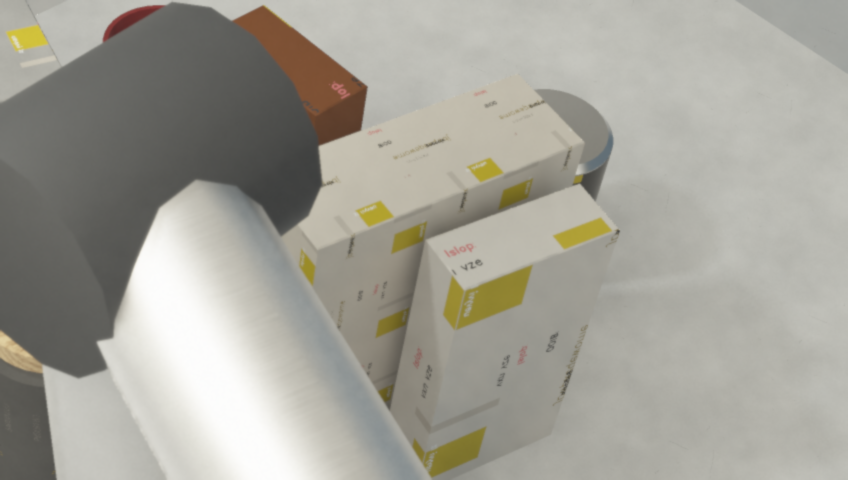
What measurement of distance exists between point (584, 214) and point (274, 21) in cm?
21.1

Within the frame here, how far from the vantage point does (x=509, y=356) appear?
83.3 centimetres

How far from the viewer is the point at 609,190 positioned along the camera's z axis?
1.08 metres

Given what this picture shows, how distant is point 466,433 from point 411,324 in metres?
0.08

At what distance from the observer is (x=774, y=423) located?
96.2 cm

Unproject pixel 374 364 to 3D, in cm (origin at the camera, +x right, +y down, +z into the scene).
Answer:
(-2.6, 6.6, 84.9)

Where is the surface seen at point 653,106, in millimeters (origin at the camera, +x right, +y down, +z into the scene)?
(165, -96, 1142)

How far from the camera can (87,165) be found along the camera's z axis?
0.48 m

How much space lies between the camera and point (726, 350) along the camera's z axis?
1.00 m

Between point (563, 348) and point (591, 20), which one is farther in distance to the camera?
point (591, 20)

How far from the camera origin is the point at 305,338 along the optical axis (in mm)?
474

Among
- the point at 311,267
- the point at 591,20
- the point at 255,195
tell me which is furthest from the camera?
the point at 591,20

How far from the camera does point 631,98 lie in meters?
1.15

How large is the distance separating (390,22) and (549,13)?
12.4cm

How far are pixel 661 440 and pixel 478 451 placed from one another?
4.70 inches

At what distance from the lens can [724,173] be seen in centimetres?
110.5

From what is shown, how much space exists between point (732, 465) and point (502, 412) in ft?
0.51

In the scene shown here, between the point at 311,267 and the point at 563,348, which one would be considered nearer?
the point at 311,267

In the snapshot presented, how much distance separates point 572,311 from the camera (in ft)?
2.74

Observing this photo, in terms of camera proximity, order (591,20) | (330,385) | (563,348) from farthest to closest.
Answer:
(591,20)
(563,348)
(330,385)

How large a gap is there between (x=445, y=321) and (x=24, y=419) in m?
0.21

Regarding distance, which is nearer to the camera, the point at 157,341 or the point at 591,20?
the point at 157,341

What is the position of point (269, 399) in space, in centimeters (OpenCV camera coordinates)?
(-4.4, 4.6, 45.8)
